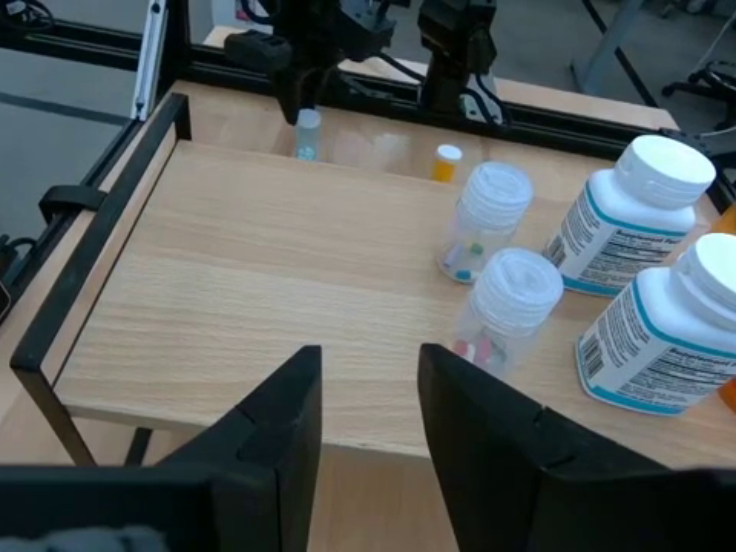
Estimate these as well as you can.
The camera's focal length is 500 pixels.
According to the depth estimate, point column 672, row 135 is 72 cm from the camera.
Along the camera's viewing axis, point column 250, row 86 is 64 cm out.
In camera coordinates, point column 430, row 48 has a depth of 61 cm.
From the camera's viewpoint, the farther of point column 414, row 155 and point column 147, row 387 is point column 414, row 155.
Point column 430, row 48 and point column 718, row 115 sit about 288 cm from each other.
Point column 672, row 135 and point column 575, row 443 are 79 cm apart.
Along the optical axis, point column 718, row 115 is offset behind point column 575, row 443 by 274 cm.
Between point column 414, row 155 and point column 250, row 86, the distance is 24 cm.
